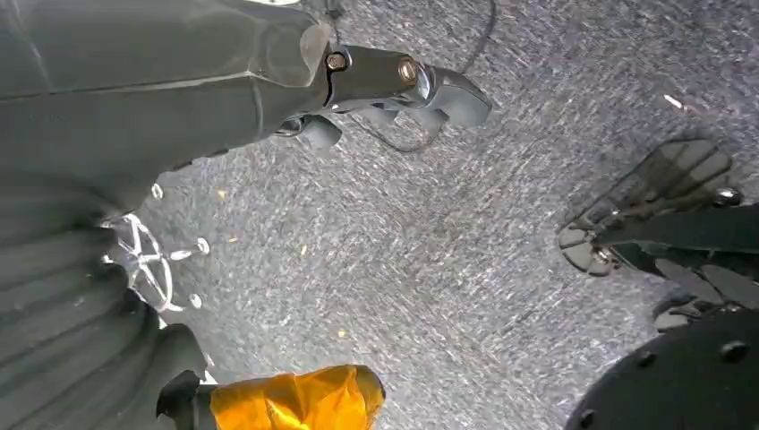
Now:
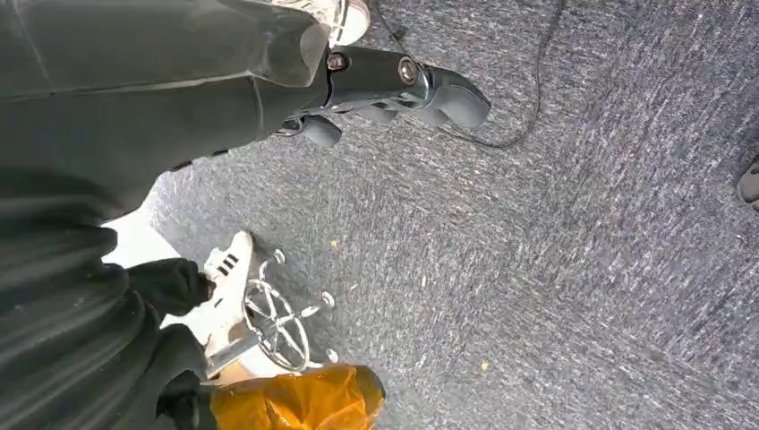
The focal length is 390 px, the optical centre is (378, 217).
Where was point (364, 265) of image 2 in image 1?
[249, 222]
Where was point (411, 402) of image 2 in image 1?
[267, 355]
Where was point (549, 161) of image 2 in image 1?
[436, 175]
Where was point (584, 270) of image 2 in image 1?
[440, 271]
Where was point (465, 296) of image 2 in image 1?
[339, 271]
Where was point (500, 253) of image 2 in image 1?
[378, 242]
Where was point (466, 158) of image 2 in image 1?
[369, 151]
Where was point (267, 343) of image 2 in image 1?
hidden
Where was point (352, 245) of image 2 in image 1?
[240, 199]
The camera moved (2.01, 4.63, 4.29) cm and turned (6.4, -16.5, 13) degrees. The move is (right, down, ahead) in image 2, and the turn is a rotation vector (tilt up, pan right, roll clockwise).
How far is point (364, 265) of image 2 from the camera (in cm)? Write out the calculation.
Match in image 1: (249, 222)
Lens distortion: small
Without the rotation = (249, 222) rotated by (-6.4, 16.5, -13) degrees = (373, 280)
Disparity in y = 280 - 265 = 15 px
Pixels from centre = 280 - 217 = 63 px
Depth = (focal length × move down - pixels from centre × move ahead) / disparity = (390 × 4.63 - 63 × 4.29) / 15 = (1805.7 - 270.27) / 15 = 1535.43 / 15 = 102.4 cm
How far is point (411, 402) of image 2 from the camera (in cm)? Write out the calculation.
Match in image 1: (267, 355)
Lens distortion: small
Without the rotation = (267, 355) rotated by (-6.4, 16.5, -13) degrees = (418, 411)
Disparity in y = 411 - 402 = 9 px, too small to triangulate
Depth by eye ≈ 110.6 cm
